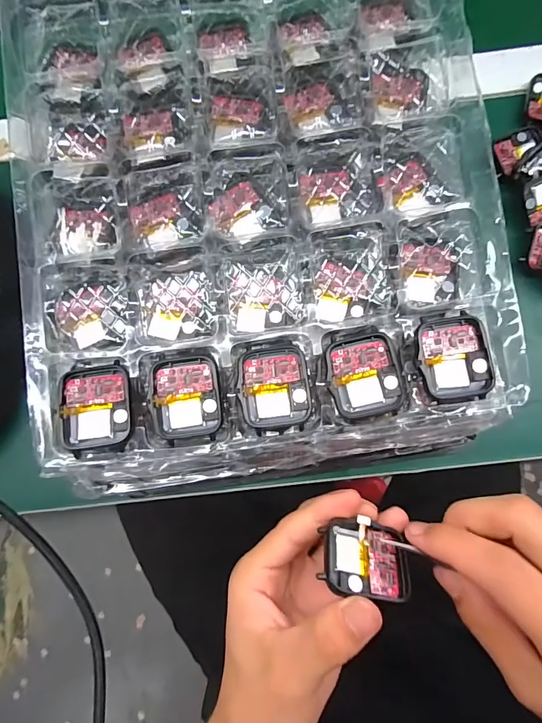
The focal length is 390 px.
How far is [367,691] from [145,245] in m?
0.332

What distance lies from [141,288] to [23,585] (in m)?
1.096

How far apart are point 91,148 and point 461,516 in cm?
28.8

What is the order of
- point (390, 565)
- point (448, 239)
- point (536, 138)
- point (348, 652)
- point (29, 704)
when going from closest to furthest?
1. point (348, 652)
2. point (390, 565)
3. point (448, 239)
4. point (536, 138)
5. point (29, 704)

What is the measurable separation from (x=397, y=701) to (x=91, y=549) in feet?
2.994

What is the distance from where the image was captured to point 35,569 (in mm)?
968

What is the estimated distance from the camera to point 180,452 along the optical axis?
0.207 meters

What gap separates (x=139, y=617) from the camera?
93.8cm

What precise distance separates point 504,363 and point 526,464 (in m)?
0.961

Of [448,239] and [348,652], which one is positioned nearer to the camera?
[348,652]

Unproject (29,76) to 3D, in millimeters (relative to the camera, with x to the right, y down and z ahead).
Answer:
(-141, -167, 236)

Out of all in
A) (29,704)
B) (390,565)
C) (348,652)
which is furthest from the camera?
(29,704)

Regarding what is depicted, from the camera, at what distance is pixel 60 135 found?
0.232m

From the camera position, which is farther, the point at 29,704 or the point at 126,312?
the point at 29,704

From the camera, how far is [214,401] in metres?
0.213

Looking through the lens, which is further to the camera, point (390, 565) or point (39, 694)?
point (39, 694)

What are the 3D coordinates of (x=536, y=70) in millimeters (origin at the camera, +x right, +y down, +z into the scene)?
(223, -242, 325)

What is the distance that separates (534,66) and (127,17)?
1.055 feet

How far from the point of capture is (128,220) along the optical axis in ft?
0.762

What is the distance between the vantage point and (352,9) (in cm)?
23.9

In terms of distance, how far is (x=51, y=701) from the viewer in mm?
933

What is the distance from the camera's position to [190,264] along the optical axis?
0.743 ft

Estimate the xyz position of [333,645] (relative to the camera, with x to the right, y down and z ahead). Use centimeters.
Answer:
(2.9, 12.9, 17.6)
